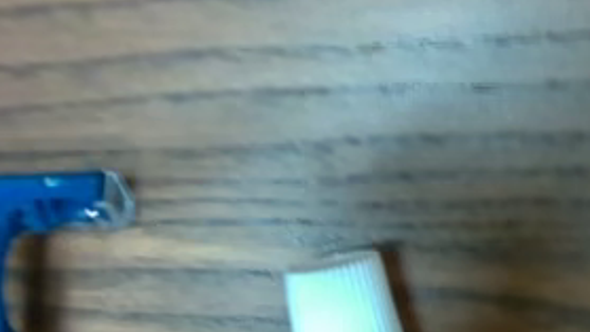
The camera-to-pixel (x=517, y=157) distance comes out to 5 in.
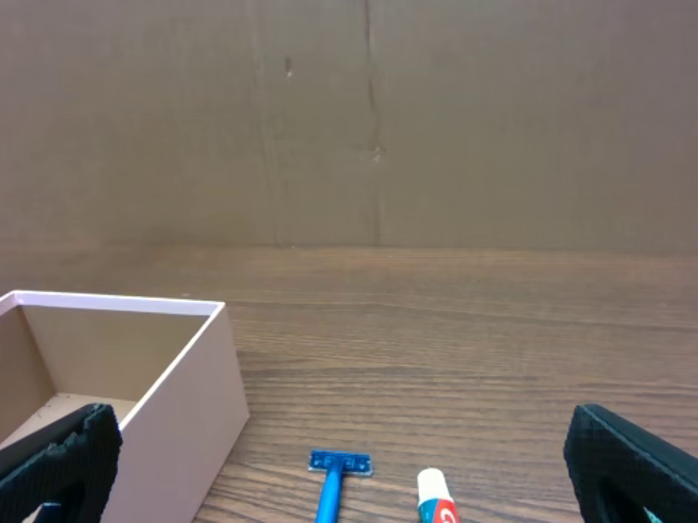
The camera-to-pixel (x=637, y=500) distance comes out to 3 in.
